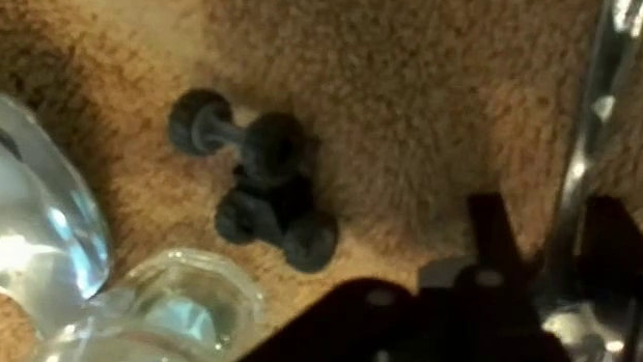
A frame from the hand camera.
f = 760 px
1. How long would a straight line from pixel [158, 96] to pixel [633, 71] be? [cm] No need to be exact.
roughly 10 cm
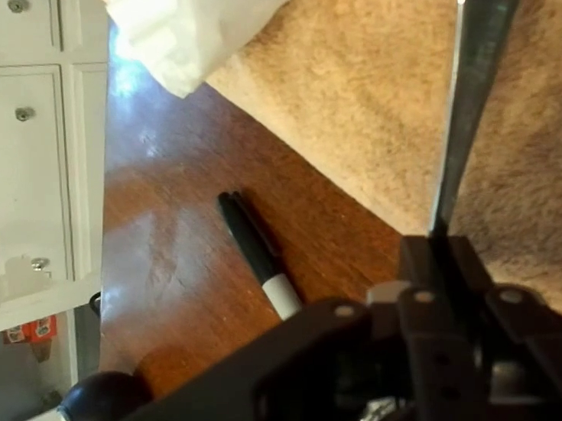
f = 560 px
2. How long would a straight line from the slim black-and-white marker seen at [258, 254] to the glossy brown wooden table seen at [167, 236] be? [cm] No need to be exact.
roughly 11 cm
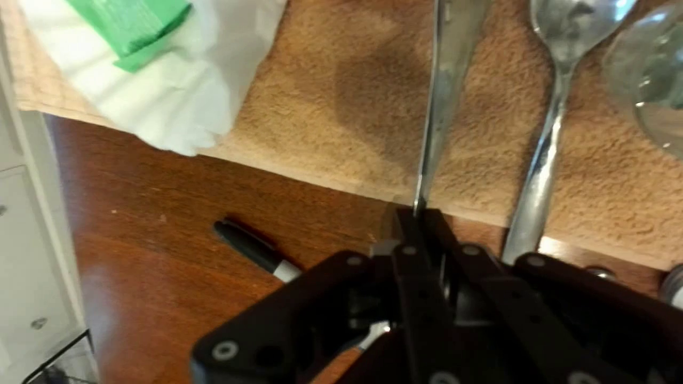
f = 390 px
3. How long would a straight line from the towel seen at [320, 112] to the counter seen at [176, 213] be? [cm] No need to be exact.
roughly 14 cm
